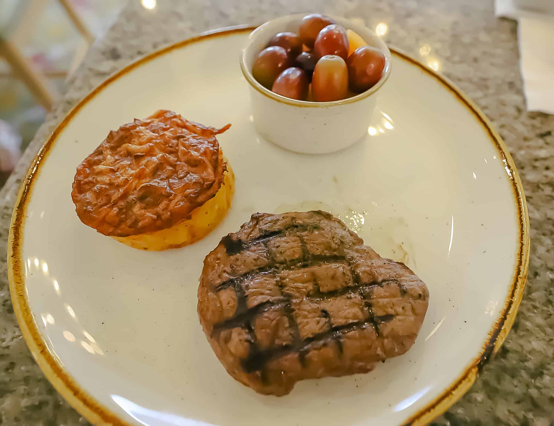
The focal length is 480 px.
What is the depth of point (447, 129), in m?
0.300
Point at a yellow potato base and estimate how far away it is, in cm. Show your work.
Pixel: (188, 225)
Endpoints: (135, 248), (234, 192)
Span in the image = √((234 − 135)² + (248 − 192)²) = 114 px
Physical span ≈ 6.0 cm
Distance = focal length × physical span / span in the image = 480 × 6.0 / 114 = 25.3 cm
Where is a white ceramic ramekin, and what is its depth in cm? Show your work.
Pixel: (306, 113)
Endpoints: (240, 56), (364, 133)
Span in the image = √((364 − 240)² + (133 − 56)²) = 146 px
Physical span ≈ 8.6 cm
Distance = focal length × physical span / span in the image = 480 × 8.6 / 146 = 28.3 cm
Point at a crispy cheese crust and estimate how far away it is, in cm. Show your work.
Pixel: (154, 183)
Endpoints: (73, 202), (226, 165)
Span in the image = √((226 − 73)² + (202 − 165)²) = 157 px
Physical span ≈ 8.1 cm
Distance = focal length × physical span / span in the image = 480 × 8.1 / 157 = 24.8 cm
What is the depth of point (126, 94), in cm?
31.7
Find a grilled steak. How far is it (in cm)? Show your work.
Pixel: (304, 301)
Endpoints: (199, 296), (425, 308)
Span in the image = √((425 − 199)² + (308 − 296)²) = 226 px
Physical span ≈ 10.3 cm
Distance = focal length × physical span / span in the image = 480 × 10.3 / 226 = 21.9 cm
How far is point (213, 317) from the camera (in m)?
0.220
